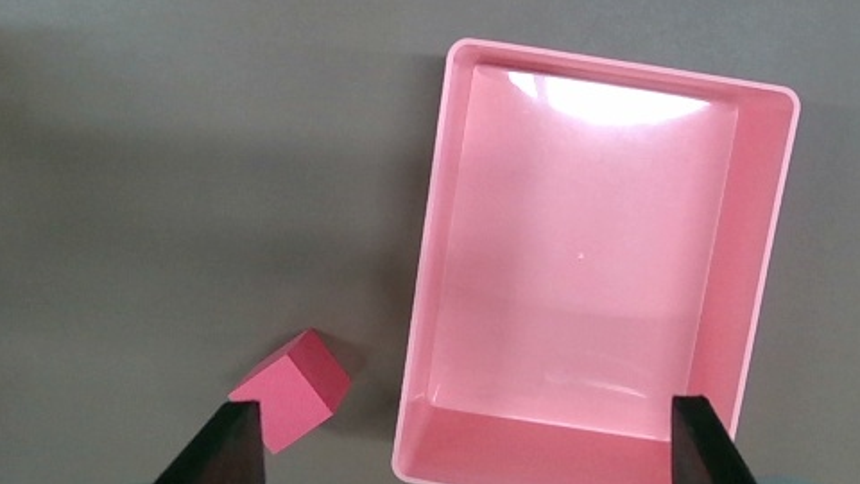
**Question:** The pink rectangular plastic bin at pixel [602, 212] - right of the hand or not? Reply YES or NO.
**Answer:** YES

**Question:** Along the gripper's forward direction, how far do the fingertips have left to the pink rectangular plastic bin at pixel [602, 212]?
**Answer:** 40.5 cm or so.

